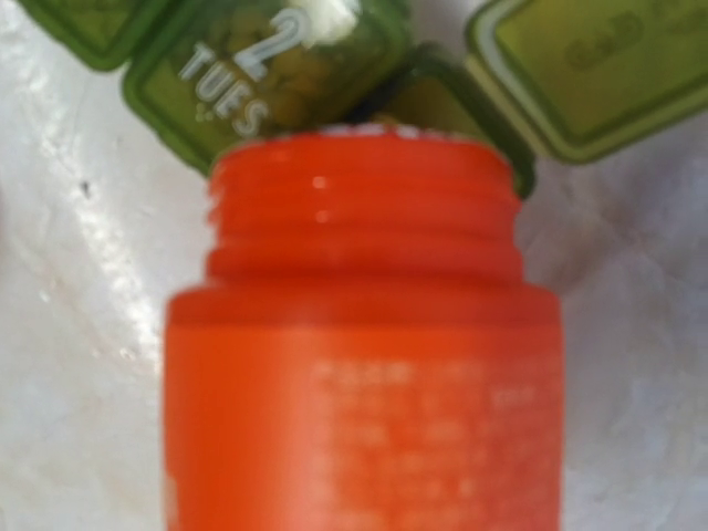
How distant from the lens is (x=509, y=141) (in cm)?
9.1

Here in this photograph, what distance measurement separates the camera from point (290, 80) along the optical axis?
0.263ft

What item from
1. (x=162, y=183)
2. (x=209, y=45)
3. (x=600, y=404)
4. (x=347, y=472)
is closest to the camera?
(x=347, y=472)

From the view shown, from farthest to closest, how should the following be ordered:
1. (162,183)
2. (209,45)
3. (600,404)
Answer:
(600,404)
(162,183)
(209,45)

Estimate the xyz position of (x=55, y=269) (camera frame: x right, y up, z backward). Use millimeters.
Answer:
(-63, -1, -113)

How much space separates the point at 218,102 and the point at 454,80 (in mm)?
36

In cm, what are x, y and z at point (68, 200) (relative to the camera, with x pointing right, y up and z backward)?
(-5.7, 1.3, -10.7)

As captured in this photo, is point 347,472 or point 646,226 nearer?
point 347,472

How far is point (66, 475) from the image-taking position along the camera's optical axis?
0.135m

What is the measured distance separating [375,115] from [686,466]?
0.147 metres

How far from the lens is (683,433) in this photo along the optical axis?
0.147 meters

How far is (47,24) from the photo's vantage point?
0.273 feet

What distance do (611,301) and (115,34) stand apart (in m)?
0.118

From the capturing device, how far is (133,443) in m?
0.132

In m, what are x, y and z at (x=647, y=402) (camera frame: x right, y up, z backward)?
(0.081, -0.037, -0.141)

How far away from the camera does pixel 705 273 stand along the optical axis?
0.414 feet

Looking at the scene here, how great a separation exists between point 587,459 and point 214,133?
0.429 feet

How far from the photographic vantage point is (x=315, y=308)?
5.9cm

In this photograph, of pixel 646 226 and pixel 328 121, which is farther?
pixel 646 226

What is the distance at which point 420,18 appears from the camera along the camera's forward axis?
3.92 inches

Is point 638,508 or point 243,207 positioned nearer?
point 243,207

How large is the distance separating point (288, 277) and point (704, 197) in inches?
4.18

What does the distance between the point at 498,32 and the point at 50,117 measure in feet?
0.274
